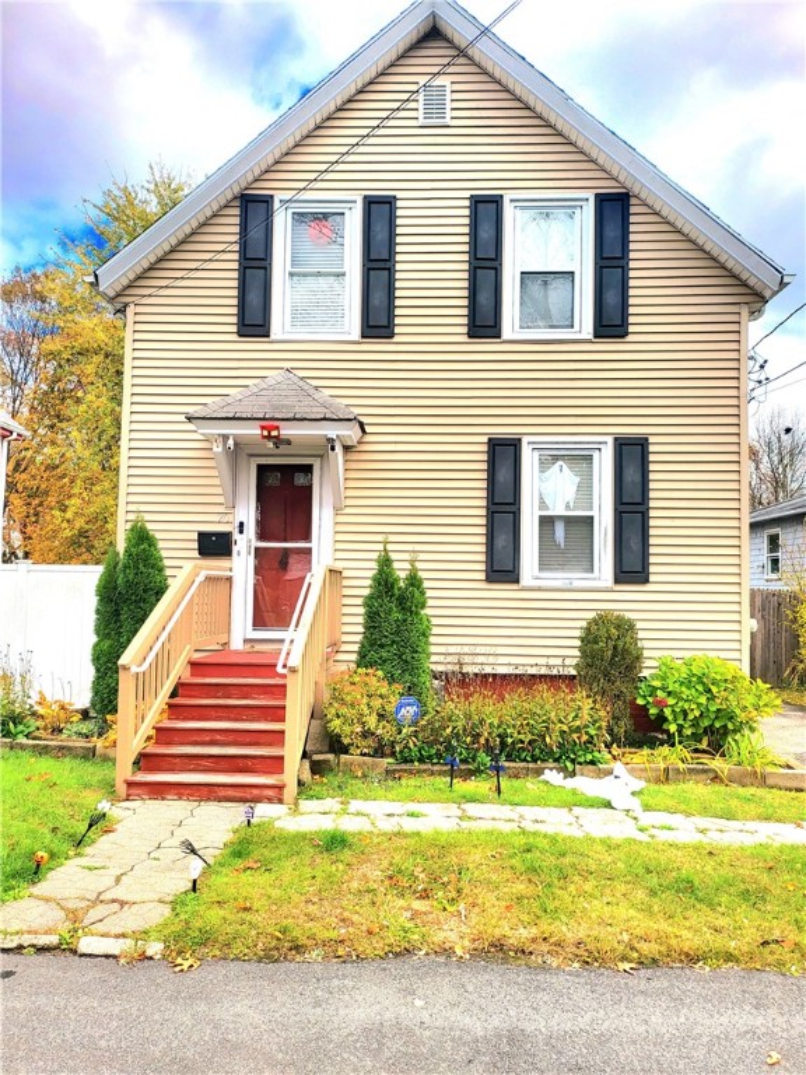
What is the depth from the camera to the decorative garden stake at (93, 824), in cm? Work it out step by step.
Edges: (107, 799), (77, 849)
Real size parallel to the image plane ~ 37.2 cm
Size in pixels = sqrt((107 - 77)**2 + (849 - 799)**2) = 58 px
Focal length ~ 740 px
Depth = focal length * real size / size in pixels = 740 * 37.2 / 58 = 474.6 cm
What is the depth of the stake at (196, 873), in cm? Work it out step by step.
Edges: (201, 857), (191, 892)
Real size parallel to the image plane ~ 19.9 cm
Size in pixels = sqrt((201 - 191)**2 + (892 - 857)**2) = 36 px
Depth = focal length * real size / size in pixels = 740 * 19.9 / 36 = 409.1 cm
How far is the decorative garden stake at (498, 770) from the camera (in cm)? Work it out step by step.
Edges: (498, 749), (498, 797)
Real size parallel to the image plane ~ 35.2 cm
Size in pixels = 797 - 749 = 48 px
Depth = focal length * real size / size in pixels = 740 * 35.2 / 48 = 542.7 cm
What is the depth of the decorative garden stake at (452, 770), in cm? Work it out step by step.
Edges: (454, 747), (451, 789)
Real size parallel to the image plane ~ 34.6 cm
Size in pixels = sqrt((454 - 451)**2 + (789 - 747)**2) = 42 px
Depth = focal length * real size / size in pixels = 740 * 34.6 / 42 = 609.6 cm
